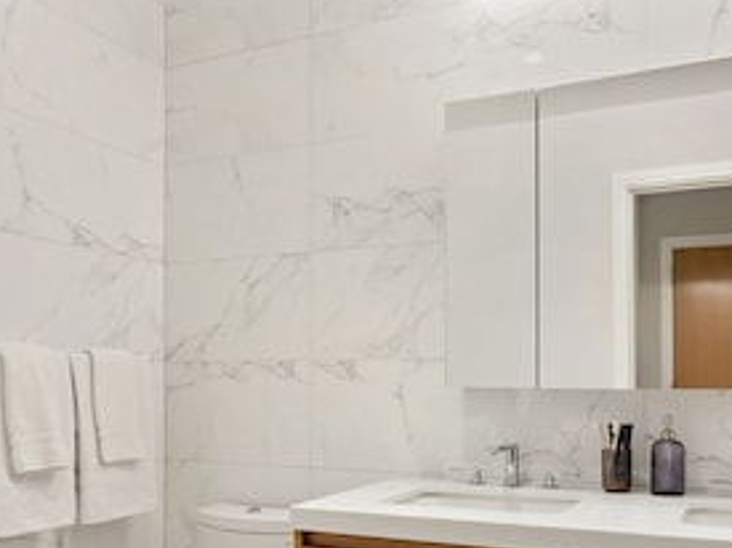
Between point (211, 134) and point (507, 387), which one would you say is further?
point (211, 134)

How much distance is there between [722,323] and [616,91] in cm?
64

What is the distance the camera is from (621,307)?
191cm

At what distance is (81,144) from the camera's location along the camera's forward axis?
2.48m

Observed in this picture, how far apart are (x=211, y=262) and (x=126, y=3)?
2.80 ft

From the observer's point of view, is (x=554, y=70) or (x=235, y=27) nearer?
(x=554, y=70)

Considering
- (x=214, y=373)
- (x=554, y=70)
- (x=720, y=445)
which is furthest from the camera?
(x=214, y=373)

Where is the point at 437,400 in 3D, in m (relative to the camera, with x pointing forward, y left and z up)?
(2.18, -0.21, -0.37)

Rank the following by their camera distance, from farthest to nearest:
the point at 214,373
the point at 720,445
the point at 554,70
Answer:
1. the point at 214,373
2. the point at 554,70
3. the point at 720,445

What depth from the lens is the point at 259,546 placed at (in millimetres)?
2185

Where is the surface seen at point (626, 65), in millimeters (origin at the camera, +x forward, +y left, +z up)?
(2045, -680, 528)

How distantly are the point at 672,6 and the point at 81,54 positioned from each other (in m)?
1.69

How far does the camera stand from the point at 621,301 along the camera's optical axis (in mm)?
1913

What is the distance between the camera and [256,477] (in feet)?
7.98

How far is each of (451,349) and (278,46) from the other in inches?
45.0

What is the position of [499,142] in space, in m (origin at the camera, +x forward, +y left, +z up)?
(2.13, -0.37, 0.34)

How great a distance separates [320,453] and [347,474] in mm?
110

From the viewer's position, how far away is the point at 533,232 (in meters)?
2.05

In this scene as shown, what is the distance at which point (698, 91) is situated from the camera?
1879 millimetres

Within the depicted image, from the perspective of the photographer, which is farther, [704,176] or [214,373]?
[214,373]

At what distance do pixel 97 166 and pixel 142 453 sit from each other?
2.91ft

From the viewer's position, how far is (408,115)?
7.69 feet

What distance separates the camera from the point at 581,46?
211cm
